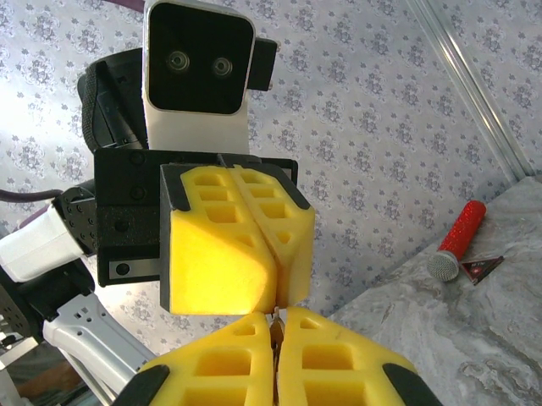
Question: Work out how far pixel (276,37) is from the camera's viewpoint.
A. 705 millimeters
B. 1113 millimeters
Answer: A.

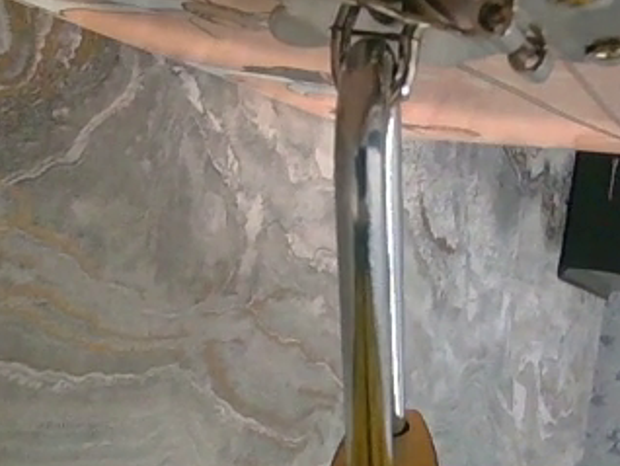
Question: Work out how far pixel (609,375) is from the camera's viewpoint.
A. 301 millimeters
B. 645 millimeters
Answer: B.

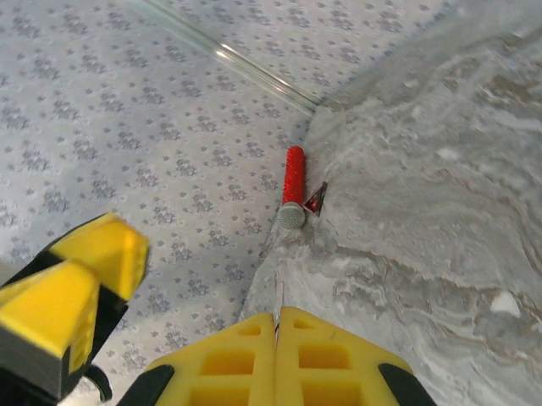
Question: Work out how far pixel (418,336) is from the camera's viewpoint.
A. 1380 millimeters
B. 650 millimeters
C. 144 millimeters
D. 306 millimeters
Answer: D.

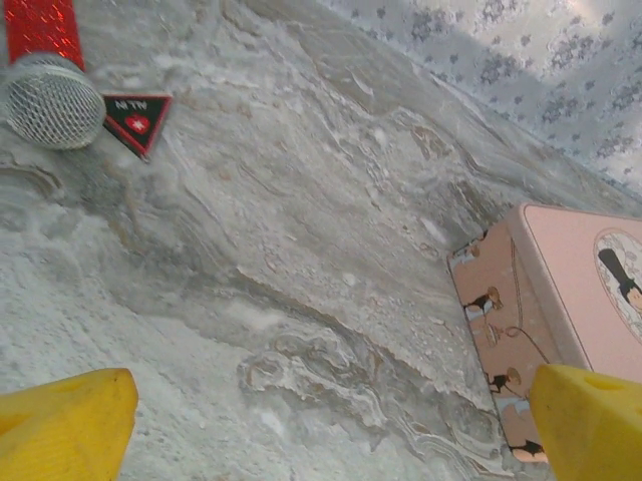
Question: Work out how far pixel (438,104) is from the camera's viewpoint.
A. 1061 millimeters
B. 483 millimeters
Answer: B.

